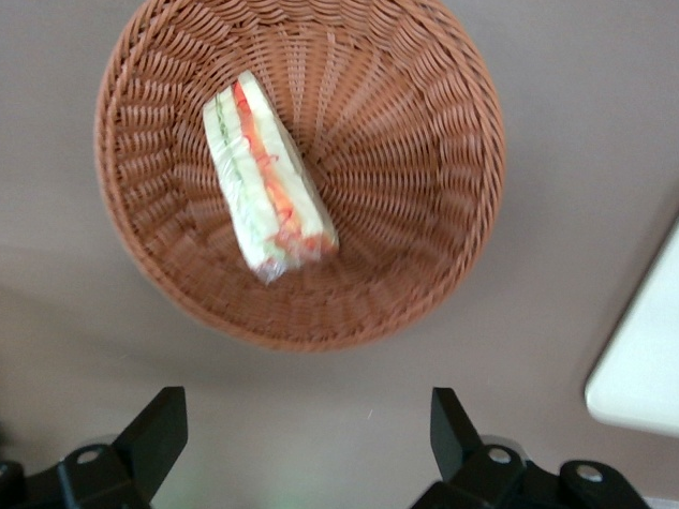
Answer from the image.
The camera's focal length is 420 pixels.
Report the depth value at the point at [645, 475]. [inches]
about 18.2 in
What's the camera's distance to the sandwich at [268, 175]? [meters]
about 0.259 m
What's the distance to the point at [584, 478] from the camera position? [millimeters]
about 92 mm
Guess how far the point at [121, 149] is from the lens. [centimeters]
about 30.4 cm
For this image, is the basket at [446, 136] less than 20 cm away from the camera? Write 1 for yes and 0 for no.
0
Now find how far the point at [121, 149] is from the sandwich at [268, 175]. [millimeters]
about 127 mm
